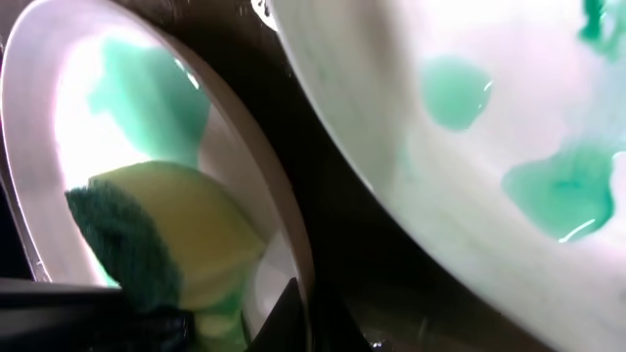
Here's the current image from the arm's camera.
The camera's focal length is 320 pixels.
Query: what depth is the surface at (x=241, y=31) at
In mm, please. No need to be exact. Say it as you would aloud.
Result: Ninety-four millimetres.
Query: distance camera the surface at (x=97, y=229)
In mm, please. No need to be exact. Say it as you would aloud.
Result: One hundred one millimetres.
Query: Estimate the distance from the camera to the surface at (x=31, y=114). In mm, please. No need to be exact. Say it as you would aloud.
Result: One hundred fifty millimetres.
Query: Find the distance between the surface at (x=210, y=212) and the camera. In mm, please. No need to be exact. Say it as you would aloud.
Result: One hundred one millimetres.
Query: Range to the surface at (x=289, y=309)? In mm, please. No need to be exact. Say it as you would aloud.
Result: Seventy-one millimetres.
Query: Which is nearest the camera out of the surface at (x=237, y=326) and the surface at (x=390, y=198)?
Result: The surface at (x=390, y=198).
